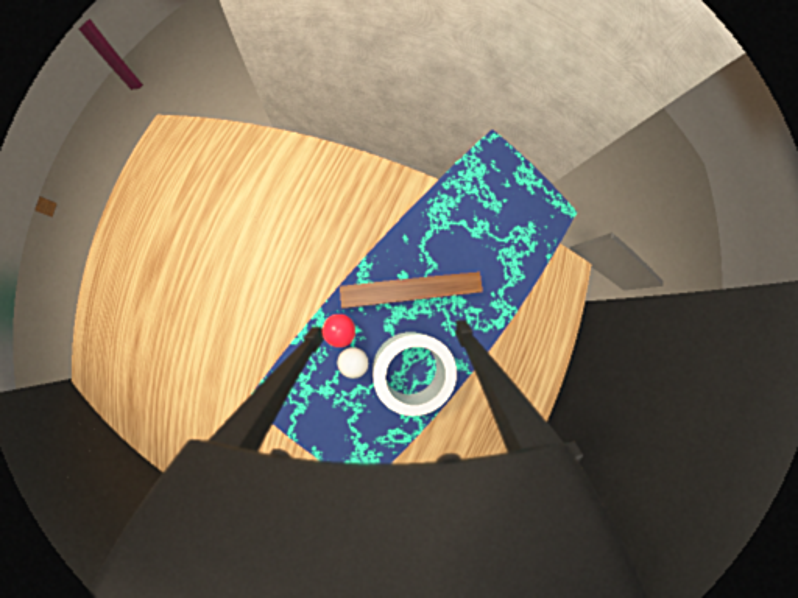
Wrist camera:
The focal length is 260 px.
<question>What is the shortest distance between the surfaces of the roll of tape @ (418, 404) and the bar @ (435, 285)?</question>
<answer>43mm</answer>
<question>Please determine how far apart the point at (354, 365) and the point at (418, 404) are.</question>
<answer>94mm</answer>
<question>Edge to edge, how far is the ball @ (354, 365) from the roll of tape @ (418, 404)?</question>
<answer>8mm</answer>
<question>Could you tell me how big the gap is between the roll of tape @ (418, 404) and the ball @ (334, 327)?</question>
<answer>37mm</answer>
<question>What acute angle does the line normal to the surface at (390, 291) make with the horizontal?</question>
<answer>90 deg</answer>
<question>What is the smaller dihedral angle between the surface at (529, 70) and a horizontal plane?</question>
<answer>90 deg</answer>
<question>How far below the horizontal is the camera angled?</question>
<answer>82 deg</answer>
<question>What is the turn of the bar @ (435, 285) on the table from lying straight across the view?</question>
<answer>7 deg</answer>
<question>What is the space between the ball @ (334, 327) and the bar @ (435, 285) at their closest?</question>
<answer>8mm</answer>
